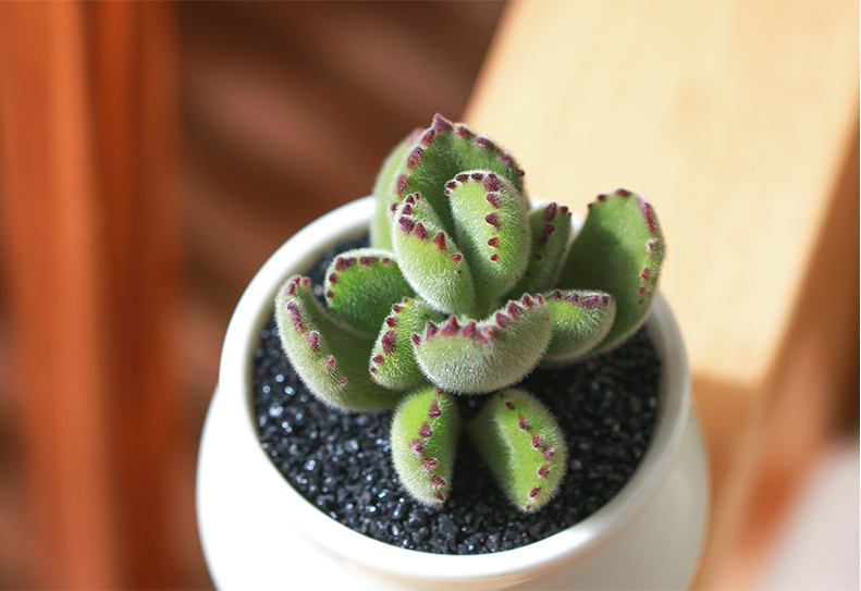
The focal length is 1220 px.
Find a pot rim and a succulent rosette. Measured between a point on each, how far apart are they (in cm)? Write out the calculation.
Pot rim: at (421, 559), depth: about 17.2 cm
Succulent rosette: at (468, 308), depth: about 17.4 cm
Gap across the image: about 3.6 cm
Depth gap = 17.4 - 17.2 = 0.2 cm
Distance = sqrt(gap across the image^2 + depth gap^2) = sqrt(3.6^2 + 0.2^2) = 3.6 cm
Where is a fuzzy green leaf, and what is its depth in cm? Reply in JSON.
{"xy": [618, 259], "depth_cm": 18.2}
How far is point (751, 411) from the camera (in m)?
0.23
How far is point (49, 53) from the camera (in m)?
0.24
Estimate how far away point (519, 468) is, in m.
0.17
